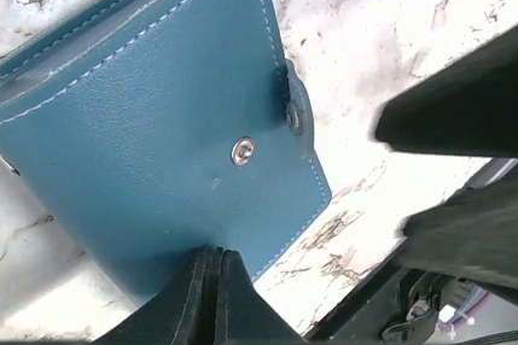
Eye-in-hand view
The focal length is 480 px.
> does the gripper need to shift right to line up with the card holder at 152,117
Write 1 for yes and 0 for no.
0
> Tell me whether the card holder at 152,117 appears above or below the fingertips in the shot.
above
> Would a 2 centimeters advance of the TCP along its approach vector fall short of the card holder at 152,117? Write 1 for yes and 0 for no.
0
